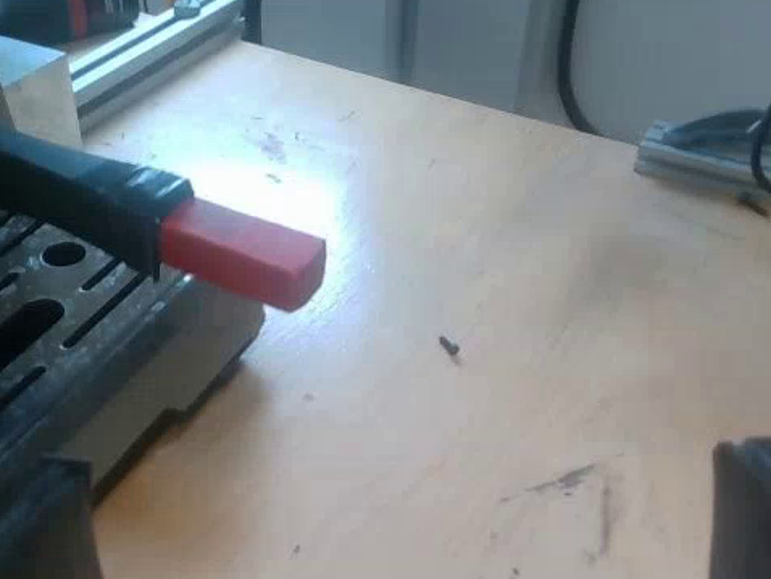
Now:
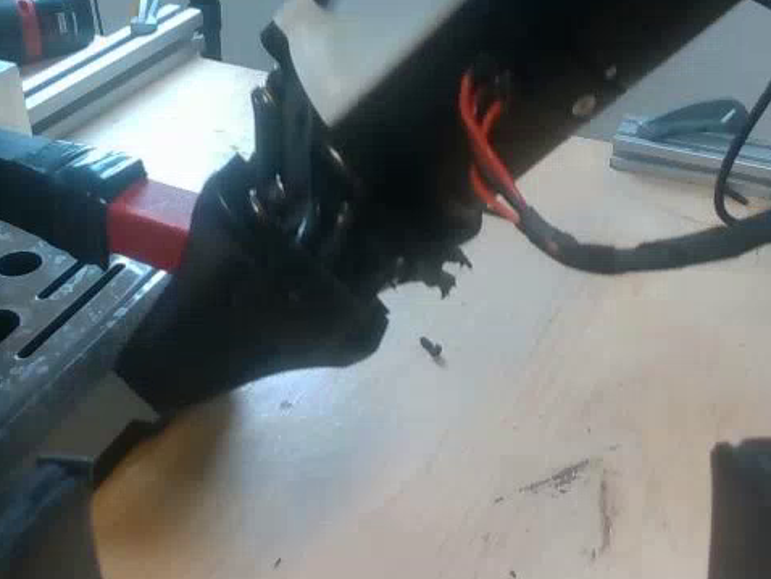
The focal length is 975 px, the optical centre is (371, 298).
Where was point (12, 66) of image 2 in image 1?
[61, 55]
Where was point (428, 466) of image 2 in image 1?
[440, 464]
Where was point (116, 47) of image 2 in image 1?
[160, 30]
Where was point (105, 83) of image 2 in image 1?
[148, 66]
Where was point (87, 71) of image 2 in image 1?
[131, 54]
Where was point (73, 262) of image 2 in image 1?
[115, 256]
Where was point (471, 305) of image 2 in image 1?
[488, 308]
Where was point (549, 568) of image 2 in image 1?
[548, 568]
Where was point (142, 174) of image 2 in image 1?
[190, 193]
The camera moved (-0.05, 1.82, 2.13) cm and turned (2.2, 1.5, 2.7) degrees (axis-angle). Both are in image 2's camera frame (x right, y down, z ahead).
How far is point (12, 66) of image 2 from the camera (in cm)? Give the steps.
Match in image 1: (61, 55)
Lens distortion: small
With the camera's turn undone = (61, 55) rotated by (-2.2, -1.5, -2.7) degrees = (25, 108)
Disparity in y = 108 − 66 = 42 px
Pixels from centre = 108 − 298 = -190 px
Depth = (focal length × move down − pixels from centre × move ahead) ÷ disparity = (975 × 1.82 − (-190) × 2.13) ÷ 42 = (1774.5 − (-404.7)) ÷ 42 = 2179.2 ÷ 42 = 51.9 cm
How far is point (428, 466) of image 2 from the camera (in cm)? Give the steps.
Match in image 1: (440, 464)
Lens distortion: small
With the camera's turn undone = (440, 464) rotated by (-2.2, -1.5, -2.7) degrees = (423, 500)
Disparity in y = 500 − 466 = 34 px
Pixels from centre = 500 − 298 = 202 px
Depth = (focal length × move down − pixels from centre × move ahead) ÷ disparity = (975 × 1.82 − 202 × 2.13) ÷ 34 = (1774.5 − 430.26) ÷ 34 = 1344.24 ÷ 34 = 39.5 cm
